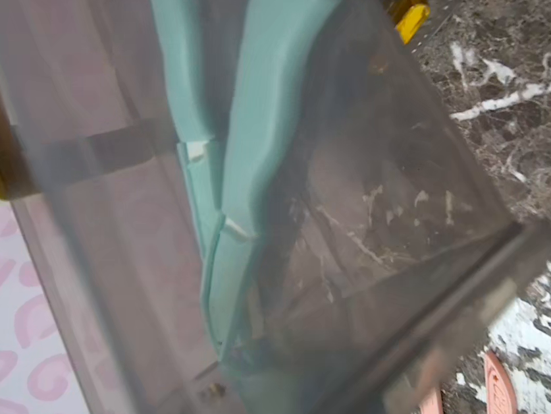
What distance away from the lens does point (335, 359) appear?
90 millimetres

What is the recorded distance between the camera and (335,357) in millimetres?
90

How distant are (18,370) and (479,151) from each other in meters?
0.649

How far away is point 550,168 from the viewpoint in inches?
8.51

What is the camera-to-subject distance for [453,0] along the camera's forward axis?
222 millimetres

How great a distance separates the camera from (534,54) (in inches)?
7.98

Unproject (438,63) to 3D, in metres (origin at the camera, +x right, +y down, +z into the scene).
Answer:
(0.103, -0.084, 0.257)

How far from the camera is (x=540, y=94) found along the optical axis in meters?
0.207

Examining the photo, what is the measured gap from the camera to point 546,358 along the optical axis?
257 mm

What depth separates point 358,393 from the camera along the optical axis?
0.080 m

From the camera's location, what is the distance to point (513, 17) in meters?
0.206

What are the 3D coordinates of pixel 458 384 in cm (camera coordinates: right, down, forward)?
(13.8, 12.1, 33.3)

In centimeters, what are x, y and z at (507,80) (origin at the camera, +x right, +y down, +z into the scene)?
(12.8, -6.4, 22.0)
